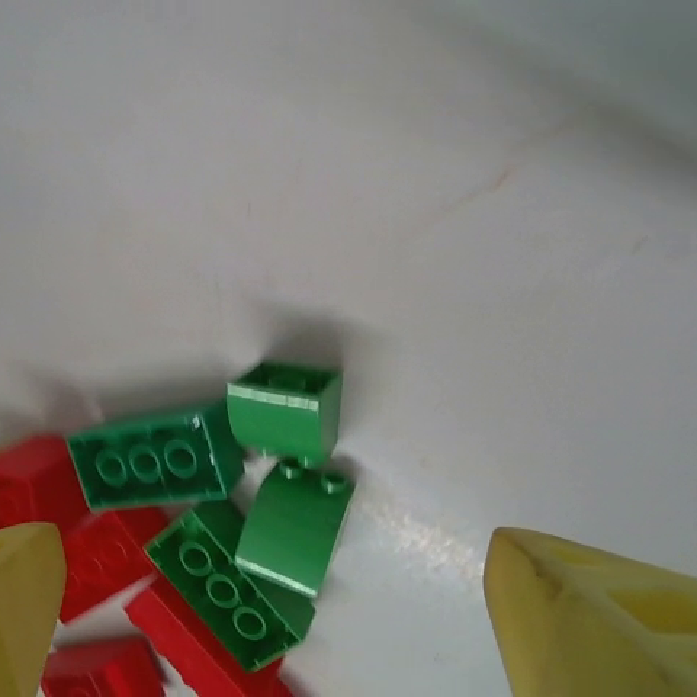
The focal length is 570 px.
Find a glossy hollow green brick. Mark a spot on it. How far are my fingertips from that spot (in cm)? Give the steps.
Where the fingertips would meet: pixel (277, 552), depth ≈ 9.4 cm
Glossy hollow green brick: pixel (257, 617), depth ≈ 22.2 cm
Forward = object depth - fingertip depth = 22.2 - 9.4 = 12.8 cm
Right of the fingertips ≈ -0.6 cm
Down from the fingertips ≈ 7.1 cm
Straight-line distance = √(forward² + right² + down²) = √(12.8² + (-0.6)² + 7.1²) = 14.6 cm
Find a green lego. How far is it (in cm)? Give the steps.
Location: (286, 548)
Opposite edges: (250, 509), (336, 540)
Span in pixels = √((336 - 250)² + (540 - 509)²) = 91 px
True span ≈ 3.2 cm
Depth = focal length · true span / span in pixels = 570 · 3.2 / 91 = 20.0 cm
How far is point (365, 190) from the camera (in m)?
0.188
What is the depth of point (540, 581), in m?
0.077
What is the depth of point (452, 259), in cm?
18.4
